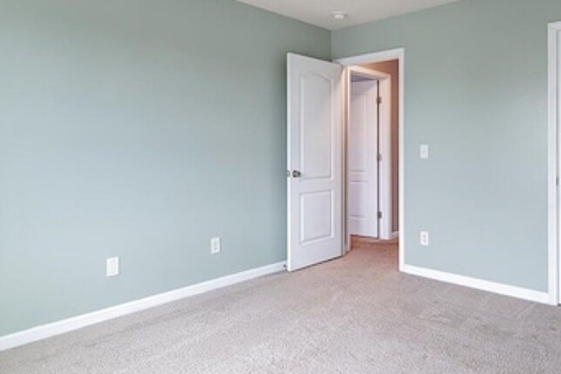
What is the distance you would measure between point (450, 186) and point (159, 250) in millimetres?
2397

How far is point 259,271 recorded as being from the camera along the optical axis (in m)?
4.04

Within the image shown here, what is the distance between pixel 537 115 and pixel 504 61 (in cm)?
51

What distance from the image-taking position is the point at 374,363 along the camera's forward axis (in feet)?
7.87

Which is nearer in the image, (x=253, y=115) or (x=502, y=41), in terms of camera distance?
(x=502, y=41)

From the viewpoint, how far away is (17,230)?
9.14 ft

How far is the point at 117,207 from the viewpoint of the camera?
125 inches

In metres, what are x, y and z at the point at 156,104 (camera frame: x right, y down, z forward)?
(-0.88, -0.62, 3.31)

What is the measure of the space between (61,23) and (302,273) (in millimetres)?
2686

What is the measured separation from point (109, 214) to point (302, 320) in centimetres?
148

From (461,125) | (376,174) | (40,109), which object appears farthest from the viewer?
(376,174)

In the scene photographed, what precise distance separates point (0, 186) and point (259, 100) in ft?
6.61

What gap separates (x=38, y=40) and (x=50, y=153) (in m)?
0.68

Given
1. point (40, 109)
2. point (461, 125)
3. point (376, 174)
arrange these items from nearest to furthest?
point (40, 109), point (461, 125), point (376, 174)

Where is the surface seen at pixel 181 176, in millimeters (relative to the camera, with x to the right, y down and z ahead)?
(-729, -96, 3479)

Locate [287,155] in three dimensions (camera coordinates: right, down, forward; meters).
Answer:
(0.09, -0.30, 4.04)

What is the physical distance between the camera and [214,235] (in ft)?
12.2

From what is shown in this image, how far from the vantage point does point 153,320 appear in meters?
3.13

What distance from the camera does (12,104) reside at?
271cm

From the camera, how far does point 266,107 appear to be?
4.01 metres

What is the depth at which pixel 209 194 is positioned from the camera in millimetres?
3660

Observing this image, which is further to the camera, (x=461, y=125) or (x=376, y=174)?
(x=376, y=174)

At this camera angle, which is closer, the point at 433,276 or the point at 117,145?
the point at 117,145
